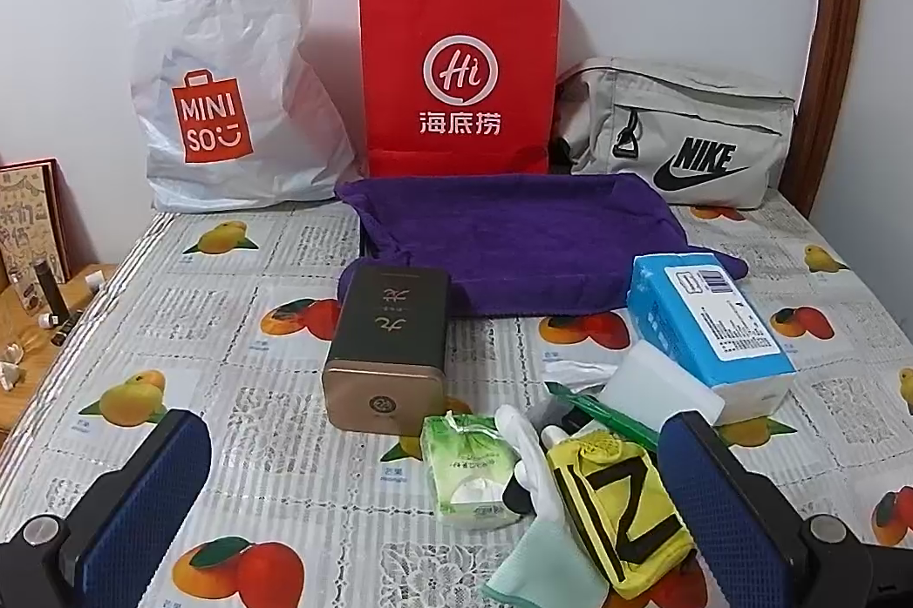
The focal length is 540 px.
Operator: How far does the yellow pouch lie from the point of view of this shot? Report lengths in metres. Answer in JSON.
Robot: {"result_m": 0.271}
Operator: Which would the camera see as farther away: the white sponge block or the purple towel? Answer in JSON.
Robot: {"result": "purple towel"}
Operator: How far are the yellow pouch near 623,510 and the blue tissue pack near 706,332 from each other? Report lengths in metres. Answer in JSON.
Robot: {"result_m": 0.167}
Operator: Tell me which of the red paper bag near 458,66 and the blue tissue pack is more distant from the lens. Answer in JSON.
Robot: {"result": "red paper bag"}
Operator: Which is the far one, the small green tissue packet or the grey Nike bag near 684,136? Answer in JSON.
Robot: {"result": "grey Nike bag"}
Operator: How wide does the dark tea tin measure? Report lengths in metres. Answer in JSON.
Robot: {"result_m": 0.077}
